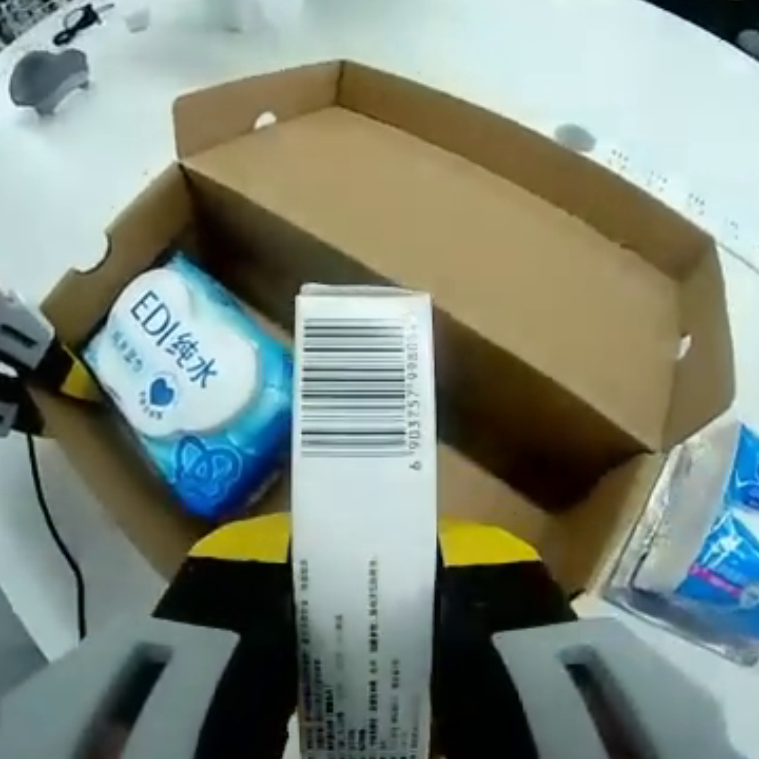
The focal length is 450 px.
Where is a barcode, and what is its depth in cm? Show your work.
Location: (355, 388)
Edge pixels: (355, 319), (355, 456)
Size in the image = 456 − 319 = 137 px
Physical size ≈ 2.7 cm
Depth = focal length × physical size ÷ size in the image = 450 × 2.7 ÷ 137 = 8.9 cm
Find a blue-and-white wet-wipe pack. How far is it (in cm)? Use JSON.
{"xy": [195, 378], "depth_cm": 20.3}
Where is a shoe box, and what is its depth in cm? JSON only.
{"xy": [485, 258], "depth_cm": 20.4}
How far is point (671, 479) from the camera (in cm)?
20.4
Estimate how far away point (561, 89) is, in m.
0.384
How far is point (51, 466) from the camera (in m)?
0.250
